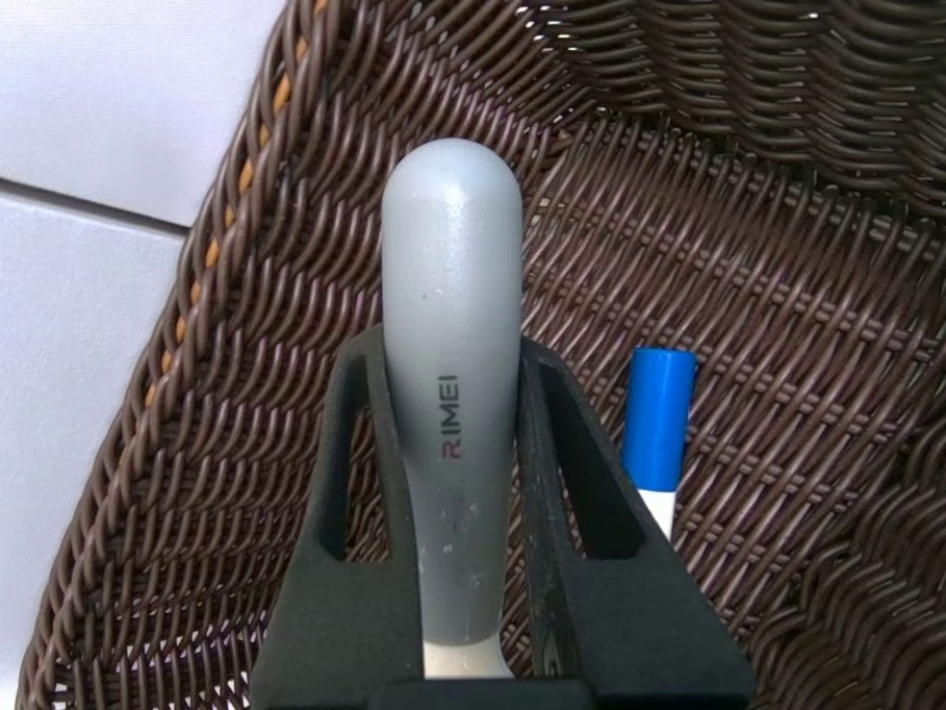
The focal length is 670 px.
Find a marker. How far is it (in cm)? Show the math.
Location: (664, 365)
Endpoints: (625, 437), (682, 445)
Apparent span = √((682 − 625)² + (445 − 437)²) = 58 px
Actual span ≈ 1.5 cm
Depth = focal length × actual span / apparent span = 670 × 1.5 / 58 = 17.3 cm
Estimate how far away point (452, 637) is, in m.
0.161
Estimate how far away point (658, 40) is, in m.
0.164
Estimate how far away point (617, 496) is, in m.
0.115
